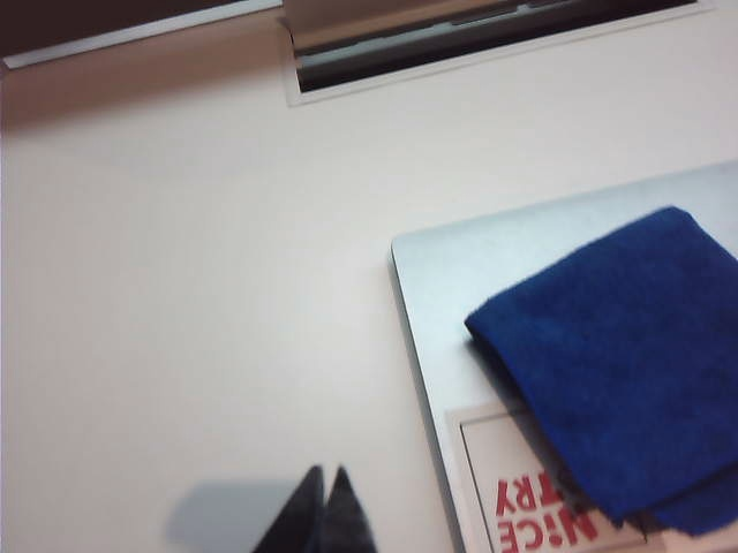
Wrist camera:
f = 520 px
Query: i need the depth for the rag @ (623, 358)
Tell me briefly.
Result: Relative to the camera, the rag @ (623, 358) sits at a depth of 28.6 cm.
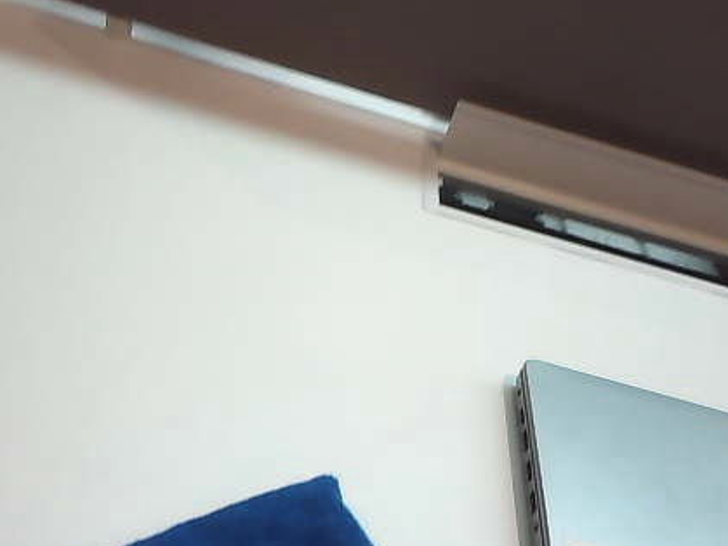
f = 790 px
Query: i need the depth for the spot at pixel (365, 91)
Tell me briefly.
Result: Relative to the camera, the spot at pixel (365, 91) sits at a depth of 75.8 cm.
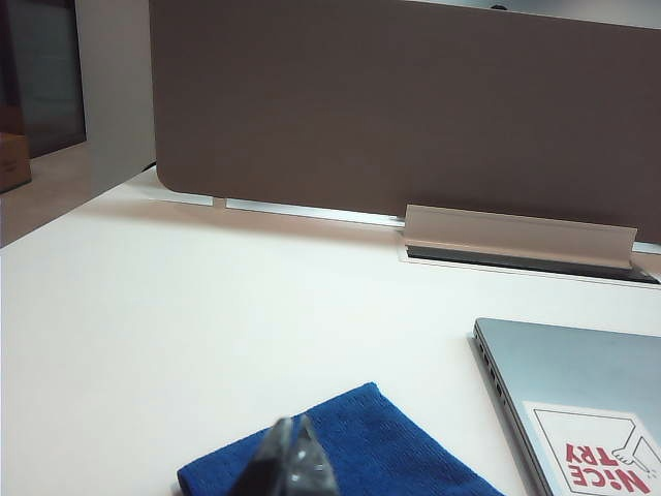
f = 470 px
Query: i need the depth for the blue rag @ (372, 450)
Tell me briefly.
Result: Relative to the camera, the blue rag @ (372, 450) sits at a depth of 31.6 cm.
